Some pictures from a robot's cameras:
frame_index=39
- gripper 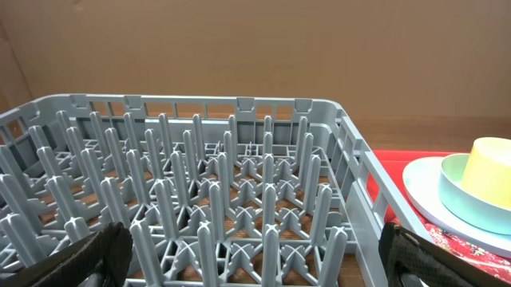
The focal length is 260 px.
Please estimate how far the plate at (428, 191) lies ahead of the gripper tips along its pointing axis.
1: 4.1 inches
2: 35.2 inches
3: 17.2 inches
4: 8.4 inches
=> 4
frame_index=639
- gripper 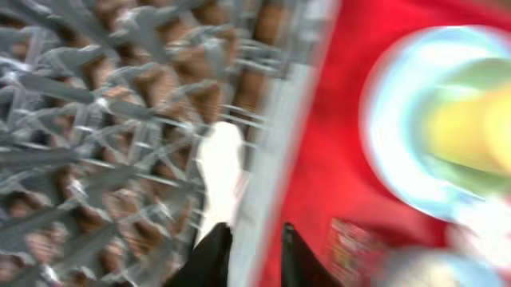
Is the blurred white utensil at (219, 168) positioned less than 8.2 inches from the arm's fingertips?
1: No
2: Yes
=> 2
